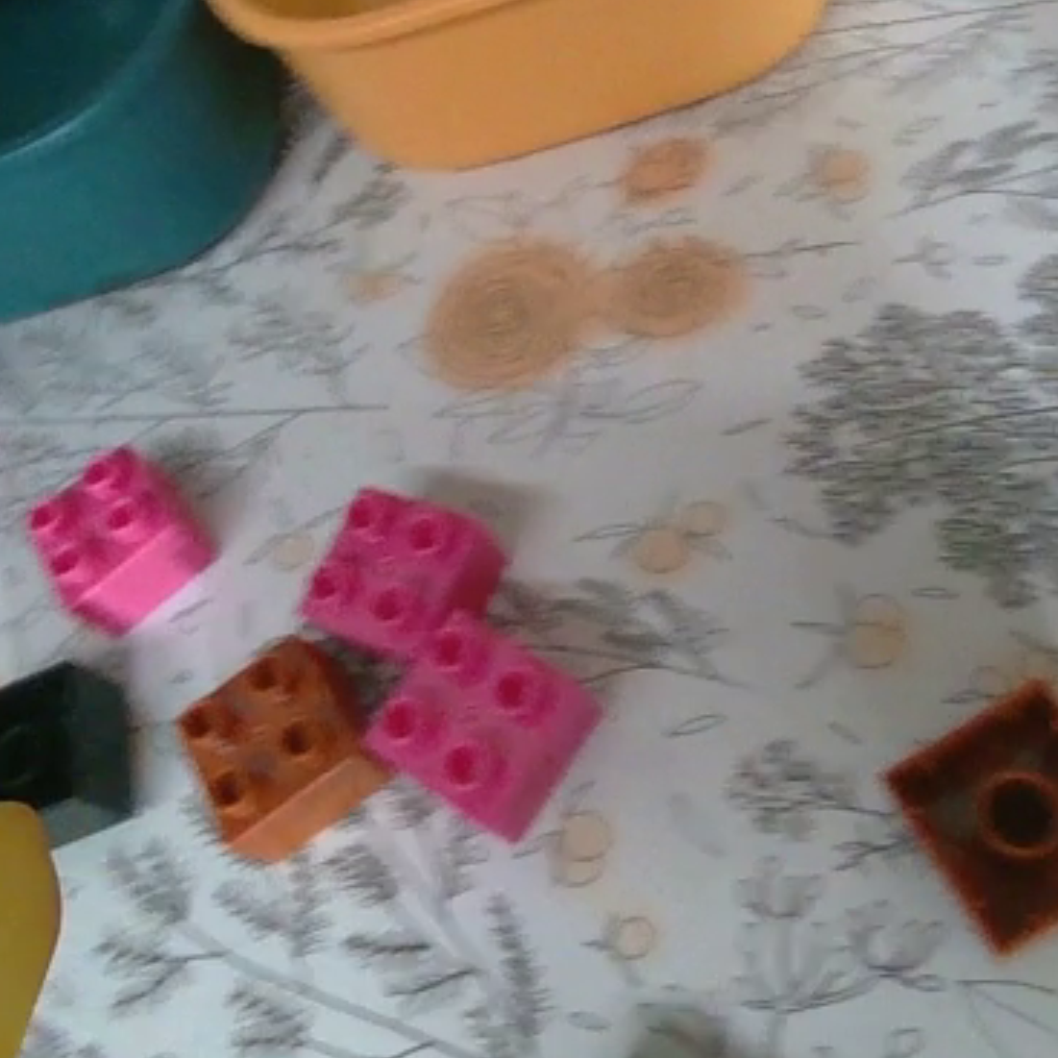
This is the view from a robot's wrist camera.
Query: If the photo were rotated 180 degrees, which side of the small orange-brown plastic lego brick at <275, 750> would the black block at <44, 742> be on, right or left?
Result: Right
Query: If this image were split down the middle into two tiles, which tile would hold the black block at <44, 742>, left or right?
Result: Left
